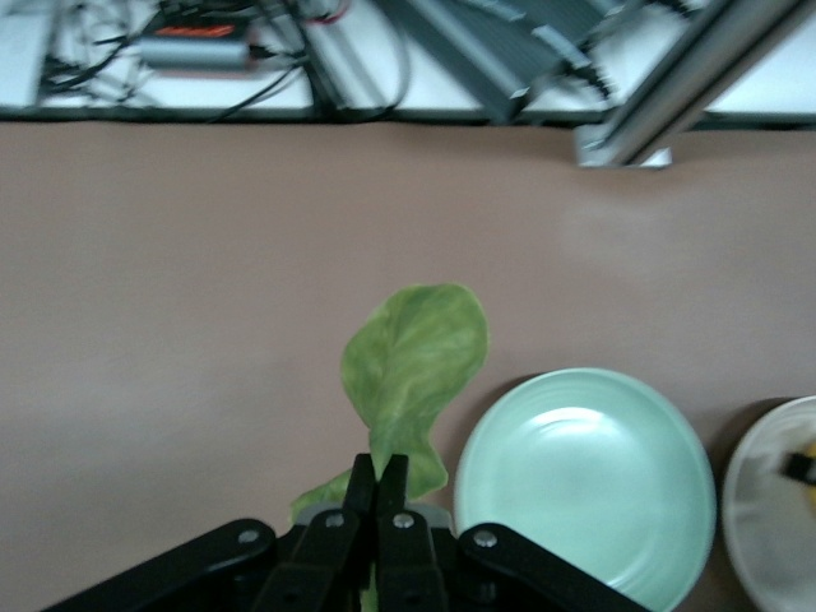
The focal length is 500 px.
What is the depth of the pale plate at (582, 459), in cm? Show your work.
Real size ≈ 19.4 cm
Edges: (477, 425), (715, 524)
Size in pixels = √((715 − 477)² + (524 − 425)²) = 258 px
Depth = focal length × real size ÷ size in pixels = 500 × 19.4 ÷ 258 = 37.6 cm
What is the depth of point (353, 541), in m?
0.112
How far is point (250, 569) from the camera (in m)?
0.105
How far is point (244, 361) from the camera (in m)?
0.397
